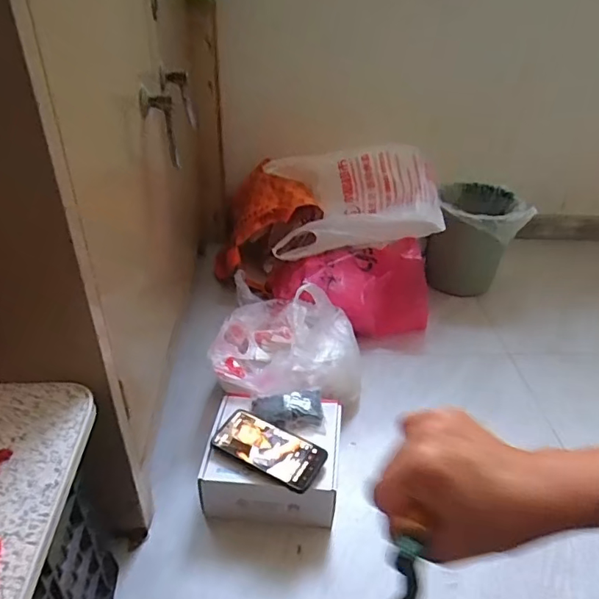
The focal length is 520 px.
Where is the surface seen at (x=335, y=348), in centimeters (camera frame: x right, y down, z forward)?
(6.6, 9.0, 93.2)

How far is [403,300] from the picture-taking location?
3.869 feet

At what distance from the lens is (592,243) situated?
1691 mm

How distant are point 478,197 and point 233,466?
98.2 cm

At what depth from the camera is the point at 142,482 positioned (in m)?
0.719

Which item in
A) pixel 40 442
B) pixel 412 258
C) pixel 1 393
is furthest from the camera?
pixel 412 258

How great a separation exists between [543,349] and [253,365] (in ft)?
2.270

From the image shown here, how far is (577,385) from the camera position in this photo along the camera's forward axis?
110.2 centimetres

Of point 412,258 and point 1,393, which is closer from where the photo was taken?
point 1,393

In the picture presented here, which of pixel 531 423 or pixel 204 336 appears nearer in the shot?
pixel 531 423

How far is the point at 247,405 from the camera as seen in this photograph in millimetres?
858

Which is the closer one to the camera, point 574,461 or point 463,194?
point 574,461

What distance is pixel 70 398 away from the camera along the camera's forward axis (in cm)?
55.4

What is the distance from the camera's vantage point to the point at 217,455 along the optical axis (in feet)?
2.487

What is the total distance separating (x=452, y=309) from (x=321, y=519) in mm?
693

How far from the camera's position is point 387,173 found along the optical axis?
4.162 feet

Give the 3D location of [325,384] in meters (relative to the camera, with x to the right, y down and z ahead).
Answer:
(0.048, 0.151, 0.906)

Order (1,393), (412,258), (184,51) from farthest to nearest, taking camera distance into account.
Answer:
(184,51), (412,258), (1,393)

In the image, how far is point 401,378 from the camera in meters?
1.043

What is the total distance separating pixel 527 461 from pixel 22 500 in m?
0.413

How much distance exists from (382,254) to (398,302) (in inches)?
4.60

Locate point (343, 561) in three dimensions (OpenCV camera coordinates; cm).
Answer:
(6.4, 37.8, 71.9)

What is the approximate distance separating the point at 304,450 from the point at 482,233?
30.35 inches
